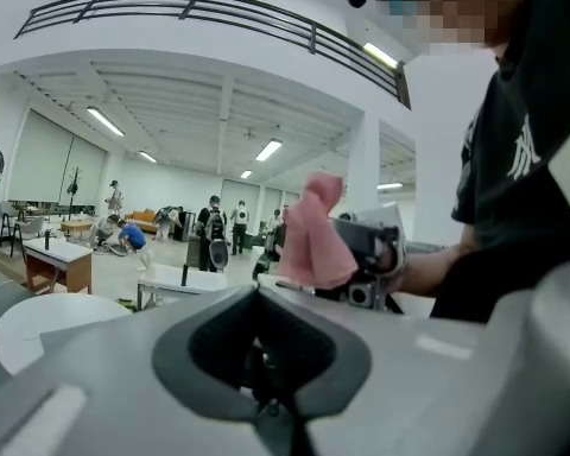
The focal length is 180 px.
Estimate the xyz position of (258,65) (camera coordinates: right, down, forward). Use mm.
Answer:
(-190, -1418, 1172)

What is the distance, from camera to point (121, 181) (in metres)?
4.37

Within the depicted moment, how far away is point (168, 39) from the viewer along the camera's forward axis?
0.82 meters

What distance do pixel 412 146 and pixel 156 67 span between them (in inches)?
141.41

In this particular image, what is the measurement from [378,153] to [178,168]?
18.556 ft

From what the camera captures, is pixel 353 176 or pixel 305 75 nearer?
pixel 305 75

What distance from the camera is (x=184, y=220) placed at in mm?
5511

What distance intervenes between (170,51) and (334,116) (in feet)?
7.17

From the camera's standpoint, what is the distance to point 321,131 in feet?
8.82

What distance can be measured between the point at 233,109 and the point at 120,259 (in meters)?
3.66

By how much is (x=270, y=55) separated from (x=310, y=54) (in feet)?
1.55

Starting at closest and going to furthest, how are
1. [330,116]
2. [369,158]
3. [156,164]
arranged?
[369,158]
[330,116]
[156,164]

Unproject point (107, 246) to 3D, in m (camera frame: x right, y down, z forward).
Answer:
(-3.820, 0.580, 2.830)

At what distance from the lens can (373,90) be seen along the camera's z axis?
5.501 feet

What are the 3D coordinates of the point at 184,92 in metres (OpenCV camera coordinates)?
(-1.345, -1.852, 1.763)

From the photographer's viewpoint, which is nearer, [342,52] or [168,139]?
[342,52]

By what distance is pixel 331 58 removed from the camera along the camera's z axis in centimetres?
165.4

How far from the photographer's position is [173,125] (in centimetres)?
272.3

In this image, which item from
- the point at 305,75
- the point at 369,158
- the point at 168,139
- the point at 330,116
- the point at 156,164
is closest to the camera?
the point at 305,75

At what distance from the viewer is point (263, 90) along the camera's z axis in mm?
1798

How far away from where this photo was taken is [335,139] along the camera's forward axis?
2909 mm

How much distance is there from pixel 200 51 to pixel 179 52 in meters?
0.18

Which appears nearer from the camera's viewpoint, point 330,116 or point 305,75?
point 305,75
